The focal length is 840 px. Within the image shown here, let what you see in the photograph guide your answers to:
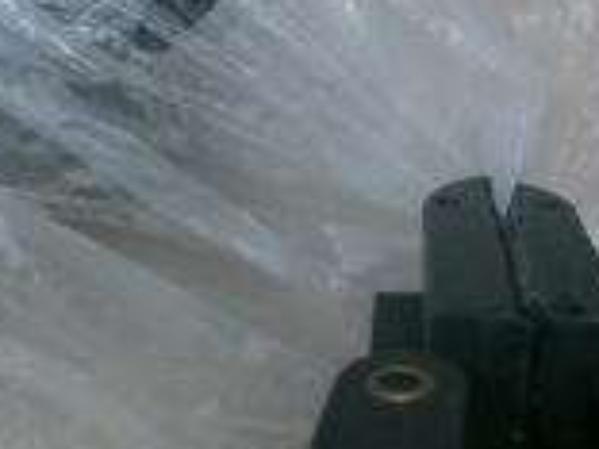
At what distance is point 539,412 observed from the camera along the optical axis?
77 mm

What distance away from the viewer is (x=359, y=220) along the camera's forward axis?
144 millimetres

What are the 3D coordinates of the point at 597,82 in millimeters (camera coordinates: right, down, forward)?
(52, -25, 139)

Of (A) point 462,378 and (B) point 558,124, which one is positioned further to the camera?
(B) point 558,124

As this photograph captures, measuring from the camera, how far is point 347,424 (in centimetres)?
6.8

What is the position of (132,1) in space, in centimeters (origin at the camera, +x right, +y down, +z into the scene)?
(-2.9, -3.9, 15.1)

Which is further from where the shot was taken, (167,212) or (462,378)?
(167,212)

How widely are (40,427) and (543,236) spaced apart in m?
0.09

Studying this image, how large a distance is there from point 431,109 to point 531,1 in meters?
0.03

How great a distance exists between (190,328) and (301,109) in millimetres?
42

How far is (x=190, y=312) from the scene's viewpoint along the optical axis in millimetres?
146

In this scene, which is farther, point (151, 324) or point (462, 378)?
point (151, 324)

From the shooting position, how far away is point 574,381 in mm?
76

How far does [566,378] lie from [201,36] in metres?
0.10

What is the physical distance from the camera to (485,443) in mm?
79

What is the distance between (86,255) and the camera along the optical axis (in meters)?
0.15

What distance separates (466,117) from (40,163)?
72 mm

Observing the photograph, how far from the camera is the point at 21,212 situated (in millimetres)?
147

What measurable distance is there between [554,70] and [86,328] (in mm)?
90

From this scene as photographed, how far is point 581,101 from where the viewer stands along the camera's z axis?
0.451ft

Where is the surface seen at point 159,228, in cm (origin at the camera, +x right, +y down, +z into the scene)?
(-2.3, 0.1, 14.8)
